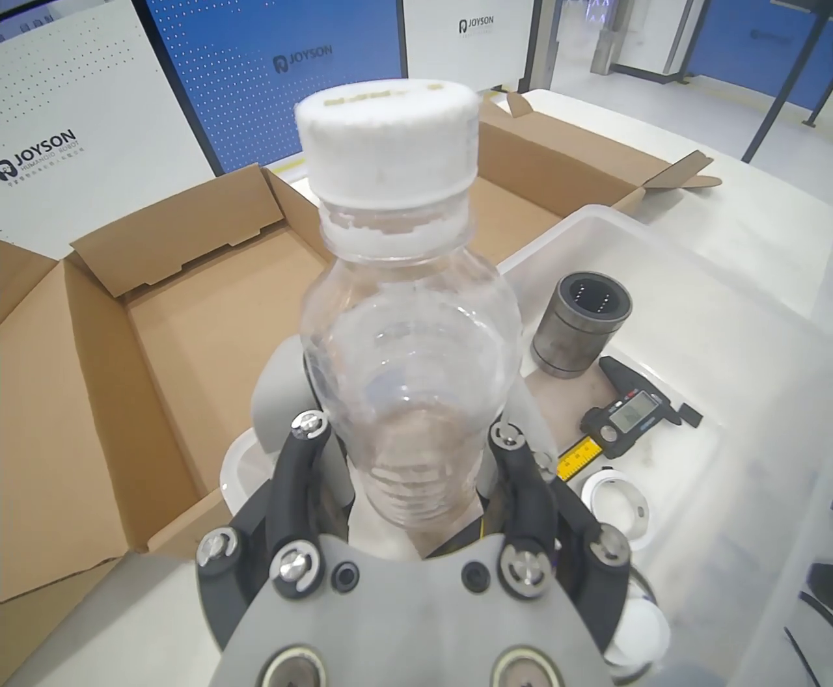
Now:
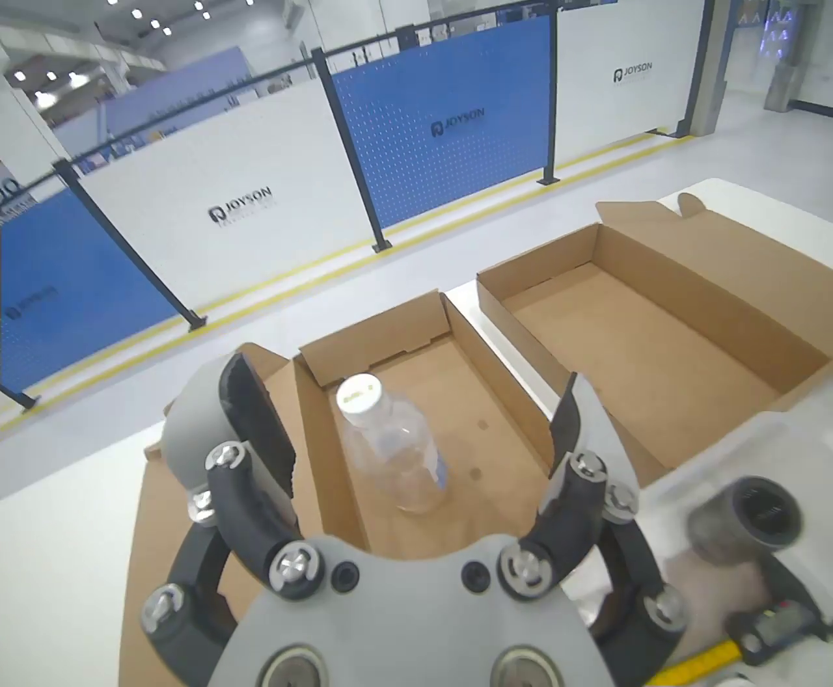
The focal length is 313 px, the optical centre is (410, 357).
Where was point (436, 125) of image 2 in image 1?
[280, 60]
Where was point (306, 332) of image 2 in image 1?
hidden
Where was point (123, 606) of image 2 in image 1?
out of view
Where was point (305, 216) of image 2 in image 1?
[126, 164]
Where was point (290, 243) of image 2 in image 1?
[111, 200]
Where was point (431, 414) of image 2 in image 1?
[265, 303]
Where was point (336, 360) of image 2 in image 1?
[129, 260]
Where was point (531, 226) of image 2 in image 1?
hidden
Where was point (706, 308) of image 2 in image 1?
[531, 171]
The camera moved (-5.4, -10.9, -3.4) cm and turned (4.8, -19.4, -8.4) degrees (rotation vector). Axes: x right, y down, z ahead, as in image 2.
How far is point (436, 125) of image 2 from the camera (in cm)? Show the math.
In image 1: (280, 60)
Lens distortion: too large to triangulate
Depth: about 197.9 cm
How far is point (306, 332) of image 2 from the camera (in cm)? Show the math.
In image 1: hidden, so can't triangulate
Depth: about 190.5 cm
